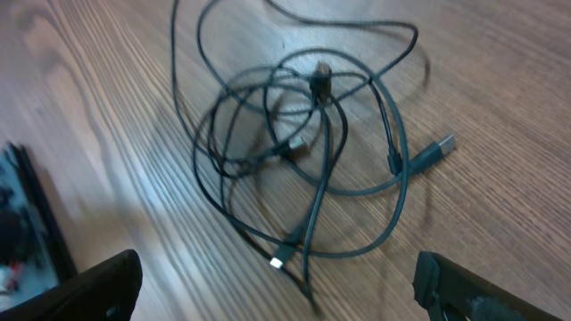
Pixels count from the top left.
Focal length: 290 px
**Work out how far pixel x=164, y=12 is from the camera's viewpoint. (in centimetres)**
Its depth is about 37.3 centimetres.

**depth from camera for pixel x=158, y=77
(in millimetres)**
352 millimetres or so.

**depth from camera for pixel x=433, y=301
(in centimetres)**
Approximately 8.7 centimetres.

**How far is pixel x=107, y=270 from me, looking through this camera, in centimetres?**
I'd estimate 7.7 centimetres.

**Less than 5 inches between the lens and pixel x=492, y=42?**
no

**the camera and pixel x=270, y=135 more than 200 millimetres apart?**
yes

